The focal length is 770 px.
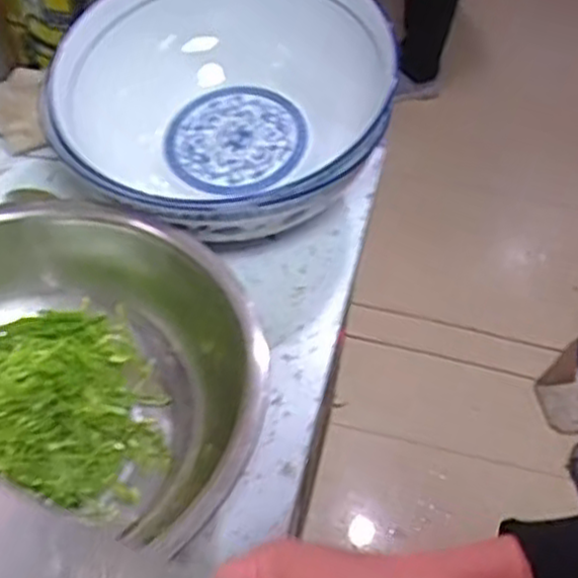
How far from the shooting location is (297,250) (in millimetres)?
814

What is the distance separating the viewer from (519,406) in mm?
1756

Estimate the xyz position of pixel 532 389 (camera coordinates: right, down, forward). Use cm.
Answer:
(56.7, 23.3, 179.1)

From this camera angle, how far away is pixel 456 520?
1563mm

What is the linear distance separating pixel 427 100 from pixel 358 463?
1.507m

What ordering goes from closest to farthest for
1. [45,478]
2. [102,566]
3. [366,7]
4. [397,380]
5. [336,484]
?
[102,566]
[45,478]
[366,7]
[336,484]
[397,380]

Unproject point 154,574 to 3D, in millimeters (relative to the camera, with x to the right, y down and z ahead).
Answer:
(-74, 157, 418)

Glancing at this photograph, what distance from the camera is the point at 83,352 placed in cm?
70.6

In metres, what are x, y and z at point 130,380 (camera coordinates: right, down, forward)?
(-0.146, 0.084, 0.699)

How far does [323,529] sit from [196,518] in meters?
1.066

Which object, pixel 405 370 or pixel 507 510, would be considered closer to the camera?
pixel 507 510

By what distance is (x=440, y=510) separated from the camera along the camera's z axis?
156.9 cm

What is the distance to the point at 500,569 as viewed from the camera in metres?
0.378

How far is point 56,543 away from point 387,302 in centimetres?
155.9

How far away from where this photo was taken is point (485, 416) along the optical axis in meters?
1.713

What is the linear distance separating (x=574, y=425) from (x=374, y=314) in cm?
52.3

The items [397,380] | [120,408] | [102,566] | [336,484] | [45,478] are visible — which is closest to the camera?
[102,566]

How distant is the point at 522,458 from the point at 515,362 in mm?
263

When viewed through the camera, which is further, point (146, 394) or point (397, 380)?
point (397, 380)

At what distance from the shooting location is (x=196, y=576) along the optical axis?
1.360 ft

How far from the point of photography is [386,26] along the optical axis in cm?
80.3

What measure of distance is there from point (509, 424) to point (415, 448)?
24.0cm

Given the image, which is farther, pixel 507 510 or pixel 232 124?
pixel 507 510
